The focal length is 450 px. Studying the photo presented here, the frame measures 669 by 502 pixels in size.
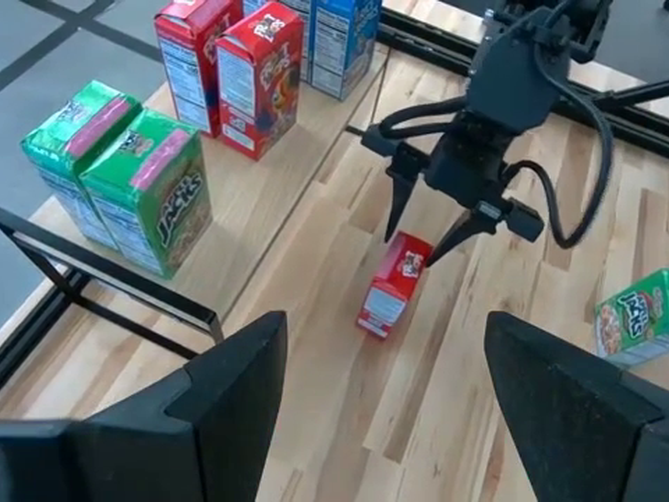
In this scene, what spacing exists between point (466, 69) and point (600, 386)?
2.632ft

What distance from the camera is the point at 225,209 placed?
42.7 centimetres

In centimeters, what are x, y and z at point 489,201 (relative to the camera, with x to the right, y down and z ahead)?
(13.8, -4.4, 39.6)

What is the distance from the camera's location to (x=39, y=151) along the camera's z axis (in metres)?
0.30

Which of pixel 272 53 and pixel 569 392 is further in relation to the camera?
pixel 272 53

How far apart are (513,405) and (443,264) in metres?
0.52

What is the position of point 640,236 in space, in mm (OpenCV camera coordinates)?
(460, -22, 655)

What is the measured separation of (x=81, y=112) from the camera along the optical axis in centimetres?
30.8

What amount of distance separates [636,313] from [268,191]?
43.6 centimetres

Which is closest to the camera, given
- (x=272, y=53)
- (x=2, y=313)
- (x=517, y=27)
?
(x=517, y=27)

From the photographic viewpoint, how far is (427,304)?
564 mm

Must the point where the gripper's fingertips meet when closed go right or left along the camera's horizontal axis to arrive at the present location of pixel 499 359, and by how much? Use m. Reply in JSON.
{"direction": "right", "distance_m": 0.022}

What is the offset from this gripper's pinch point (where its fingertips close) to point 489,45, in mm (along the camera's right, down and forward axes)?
(92, -160, 194)

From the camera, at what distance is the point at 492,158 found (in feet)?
1.19

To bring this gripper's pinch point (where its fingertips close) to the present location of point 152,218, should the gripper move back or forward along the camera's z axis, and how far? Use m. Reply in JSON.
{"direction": "forward", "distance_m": 0.206}

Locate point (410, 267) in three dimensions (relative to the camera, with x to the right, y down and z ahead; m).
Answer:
(0.075, 0.016, 0.444)

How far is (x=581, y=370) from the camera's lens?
0.238 ft

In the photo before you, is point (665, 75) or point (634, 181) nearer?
point (634, 181)

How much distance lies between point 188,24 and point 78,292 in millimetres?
324

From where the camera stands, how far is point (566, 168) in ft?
2.31

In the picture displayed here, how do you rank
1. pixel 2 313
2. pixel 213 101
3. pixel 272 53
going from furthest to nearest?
pixel 2 313 > pixel 213 101 > pixel 272 53

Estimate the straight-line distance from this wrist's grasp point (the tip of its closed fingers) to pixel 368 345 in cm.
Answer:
43.3

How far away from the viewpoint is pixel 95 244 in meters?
0.39

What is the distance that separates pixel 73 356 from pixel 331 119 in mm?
378

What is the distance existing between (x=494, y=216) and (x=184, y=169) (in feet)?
0.86

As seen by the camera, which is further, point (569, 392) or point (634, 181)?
point (634, 181)

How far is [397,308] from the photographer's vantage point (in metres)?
0.45
